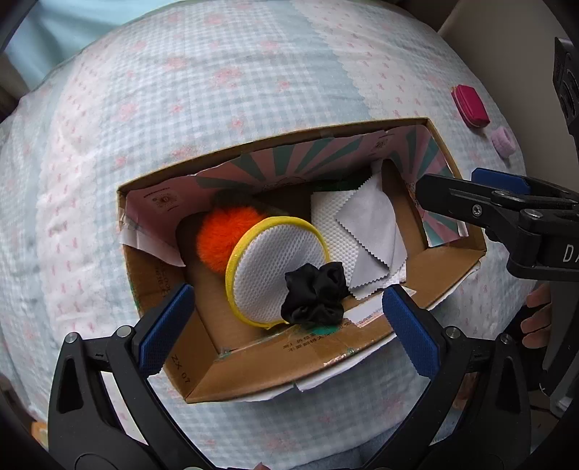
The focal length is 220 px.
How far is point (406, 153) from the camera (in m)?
0.250
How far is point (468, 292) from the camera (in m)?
0.262
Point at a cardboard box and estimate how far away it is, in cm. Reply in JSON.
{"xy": [222, 358], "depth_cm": 18.4}
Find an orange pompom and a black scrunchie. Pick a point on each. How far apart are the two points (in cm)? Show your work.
Orange pompom: pixel (224, 227), depth ≈ 17.9 cm
Black scrunchie: pixel (316, 293), depth ≈ 17.4 cm
Difference in the image plane ≈ 9.3 cm
Depth difference = 17.9 - 17.4 = 0.5 cm
Distance = √(difference in the image plane² + depth difference²) = √(9.3² + 0.5²) = 9.3 cm
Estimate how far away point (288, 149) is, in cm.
17.9
